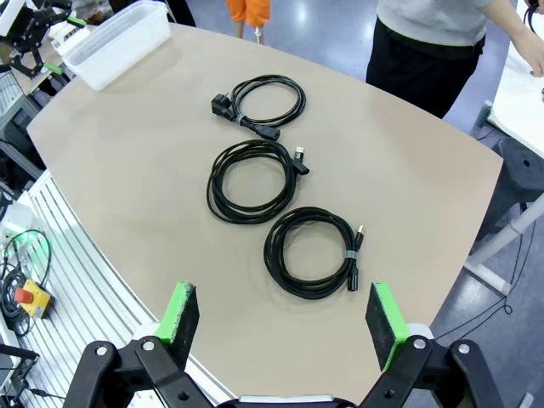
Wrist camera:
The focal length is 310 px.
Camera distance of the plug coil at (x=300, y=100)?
about 577 millimetres
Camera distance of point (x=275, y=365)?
about 388 millimetres
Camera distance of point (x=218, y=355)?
about 404 millimetres
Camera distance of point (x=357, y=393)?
about 354 millimetres
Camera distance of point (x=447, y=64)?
about 641 millimetres
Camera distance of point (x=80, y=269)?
about 674 millimetres
